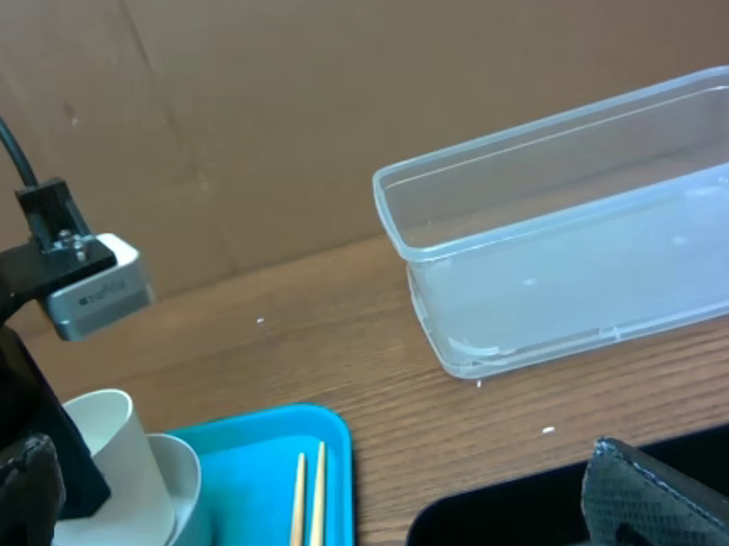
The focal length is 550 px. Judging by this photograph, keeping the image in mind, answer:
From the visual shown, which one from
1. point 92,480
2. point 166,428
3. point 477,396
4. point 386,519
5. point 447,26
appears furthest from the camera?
point 447,26

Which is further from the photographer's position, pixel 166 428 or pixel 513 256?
pixel 166 428

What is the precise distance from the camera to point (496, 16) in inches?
21.38

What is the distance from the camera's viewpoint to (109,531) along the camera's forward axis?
26.7cm

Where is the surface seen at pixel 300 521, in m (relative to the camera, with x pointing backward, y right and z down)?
(-0.306, -0.036, 0.139)

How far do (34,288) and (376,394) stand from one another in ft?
0.835

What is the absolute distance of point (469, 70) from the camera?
56.5 cm

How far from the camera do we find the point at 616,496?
8.8cm

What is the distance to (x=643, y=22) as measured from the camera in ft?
1.829

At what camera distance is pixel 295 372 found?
0.449 meters

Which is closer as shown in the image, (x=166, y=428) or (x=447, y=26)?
(x=166, y=428)

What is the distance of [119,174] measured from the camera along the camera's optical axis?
58.7 centimetres

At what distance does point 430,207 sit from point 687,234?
20.8 cm

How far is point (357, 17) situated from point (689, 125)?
1.029 feet

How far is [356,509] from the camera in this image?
12.38 inches

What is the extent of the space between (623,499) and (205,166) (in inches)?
22.30

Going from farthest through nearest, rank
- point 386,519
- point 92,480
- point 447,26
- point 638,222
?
1. point 447,26
2. point 638,222
3. point 386,519
4. point 92,480

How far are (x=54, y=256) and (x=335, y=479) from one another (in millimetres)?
205

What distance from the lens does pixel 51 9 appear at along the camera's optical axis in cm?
50.5

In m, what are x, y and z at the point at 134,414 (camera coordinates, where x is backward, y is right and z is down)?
(-0.293, -0.127, 0.078)

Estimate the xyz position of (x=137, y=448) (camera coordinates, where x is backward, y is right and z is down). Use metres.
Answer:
(-0.285, -0.121, 0.094)

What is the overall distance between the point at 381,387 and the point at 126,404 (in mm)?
180
